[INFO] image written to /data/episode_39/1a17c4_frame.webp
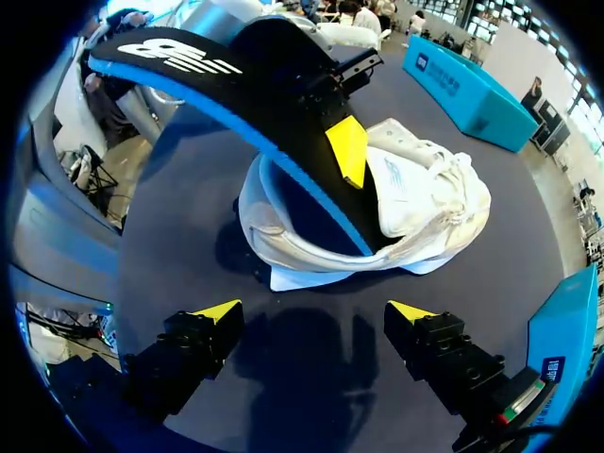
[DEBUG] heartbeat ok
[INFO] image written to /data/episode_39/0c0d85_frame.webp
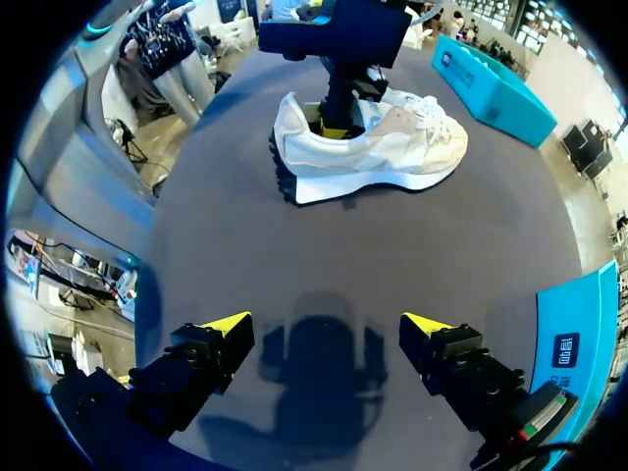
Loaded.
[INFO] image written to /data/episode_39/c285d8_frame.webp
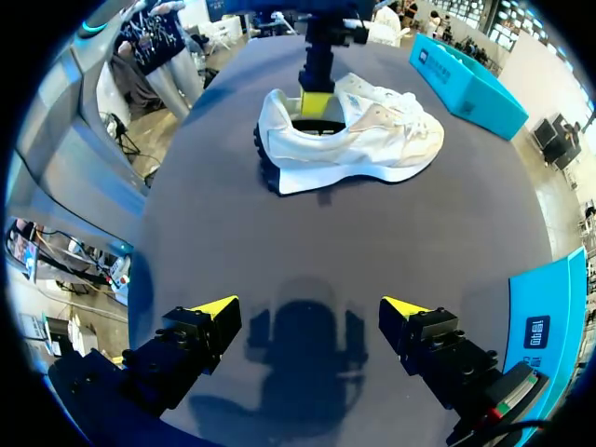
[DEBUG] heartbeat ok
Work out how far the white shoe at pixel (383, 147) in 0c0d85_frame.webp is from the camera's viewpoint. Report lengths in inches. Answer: approx. 7.2 inches
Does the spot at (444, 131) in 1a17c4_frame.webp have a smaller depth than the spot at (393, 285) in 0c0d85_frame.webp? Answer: no
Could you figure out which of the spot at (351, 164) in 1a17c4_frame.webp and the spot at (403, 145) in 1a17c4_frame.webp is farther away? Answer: the spot at (403, 145) in 1a17c4_frame.webp
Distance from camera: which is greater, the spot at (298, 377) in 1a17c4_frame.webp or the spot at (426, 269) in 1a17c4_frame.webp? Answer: the spot at (426, 269) in 1a17c4_frame.webp
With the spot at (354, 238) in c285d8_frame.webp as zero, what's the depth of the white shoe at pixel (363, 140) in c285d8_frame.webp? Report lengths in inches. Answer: approx. -2.0 inches
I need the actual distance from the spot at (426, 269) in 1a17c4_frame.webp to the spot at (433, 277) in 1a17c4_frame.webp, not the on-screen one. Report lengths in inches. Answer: approx. 0.9 inches
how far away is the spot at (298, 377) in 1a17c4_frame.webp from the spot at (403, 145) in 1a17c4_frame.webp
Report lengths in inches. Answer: approx. 8.7 inches
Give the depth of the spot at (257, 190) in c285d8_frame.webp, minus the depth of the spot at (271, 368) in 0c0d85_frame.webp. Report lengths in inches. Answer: 2.7 inches
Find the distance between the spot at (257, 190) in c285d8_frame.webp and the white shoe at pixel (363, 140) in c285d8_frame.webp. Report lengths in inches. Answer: approx. 5.9 inches
